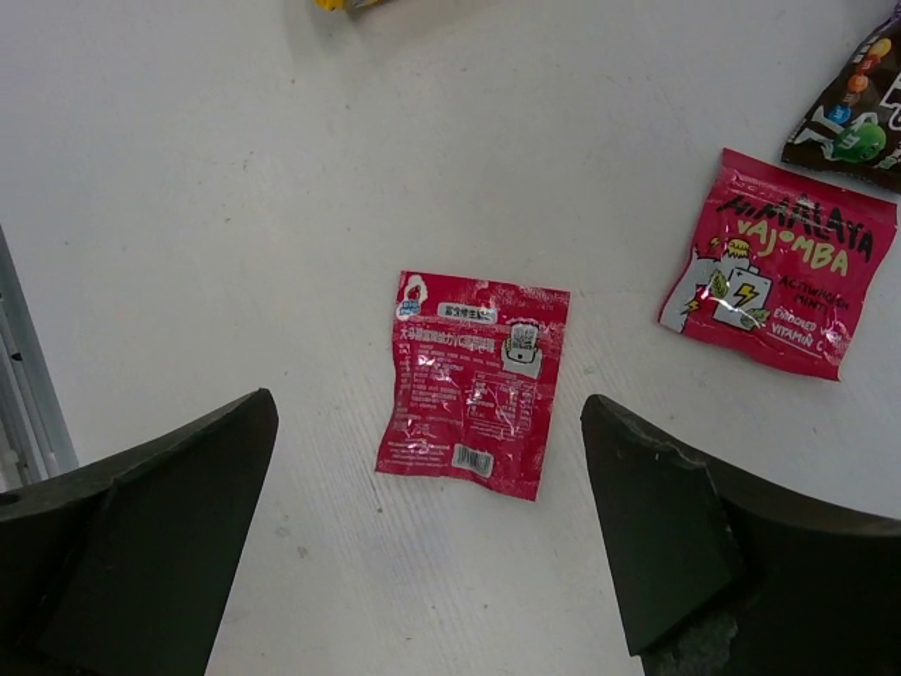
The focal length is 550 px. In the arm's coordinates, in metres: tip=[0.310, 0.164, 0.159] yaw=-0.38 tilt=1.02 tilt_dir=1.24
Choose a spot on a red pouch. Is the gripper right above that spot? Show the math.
Red pouch: pixel (476, 341)
Going straight down, the gripper lands at: (462, 412)
Error right in the image ≈ 0.008 m
Error up in the image ≈ 0.038 m
Image right, in the arm's axes = (cos(yaw), sin(yaw)) = (cos(-0.38), sin(-0.38)) = (0.929, -0.371)
Image up, in the arm's axes = (-sin(yaw), cos(yaw)) = (0.371, 0.929)
Move = error right × image right + error up × image up = 0.008 × (0.929, -0.371) + 0.038 × (0.371, 0.929) = (0.022, 0.032) m
New position = tip + move = (0.310, 0.164) + (0.022, 0.032) = (0.332, 0.196) m
Length of the move = √(0.022² + 0.032²) = 0.039 m
Lined up (within 0.02 m)? 0.039 ≥ 0.02, so no
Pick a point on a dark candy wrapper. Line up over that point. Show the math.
Dark candy wrapper: pixel (849, 134)
Going straight down, the gripper lands at: (462, 412)
Error right in the image ≈ 0.190 m
Error up in the image ≈ 0.135 m
Image right, in the arm's axes = (cos(yaw), sin(yaw)) = (cos(-0.38), sin(-0.38)) = (0.929, -0.371)
Image up, in the arm's axes = (-sin(yaw), cos(yaw)) = (0.371, 0.929)
Move = error right × image right + error up × image up = 0.190 × (0.929, -0.371) + 0.135 × (0.371, 0.929) = (0.227, 0.055) m
New position = tip + move = (0.310, 0.164) + (0.227, 0.055) = (0.537, 0.219) m
Length of the move = √(0.227² + 0.055²) = 0.234 m
Lined up before moving (within 0.02 m)? 0.234 ≥ 0.02, so no
